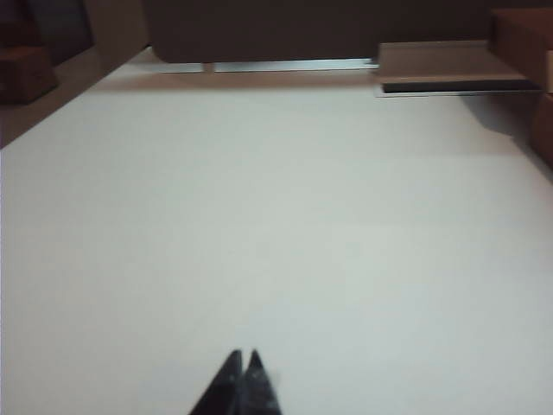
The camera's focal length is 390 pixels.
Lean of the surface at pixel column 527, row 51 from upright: 6°
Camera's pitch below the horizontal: 35°
